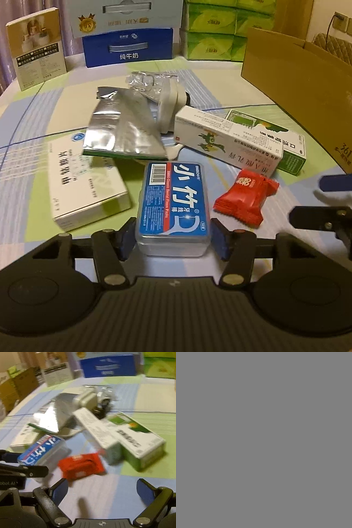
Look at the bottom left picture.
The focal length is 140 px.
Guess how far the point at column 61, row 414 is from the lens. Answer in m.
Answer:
Its depth is about 0.296 m.
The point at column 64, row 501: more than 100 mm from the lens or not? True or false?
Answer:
True
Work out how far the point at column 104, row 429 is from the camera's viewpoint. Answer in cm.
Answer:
Somewhere near 21.4 cm.
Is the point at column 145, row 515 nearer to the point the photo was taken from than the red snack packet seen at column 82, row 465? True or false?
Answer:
True
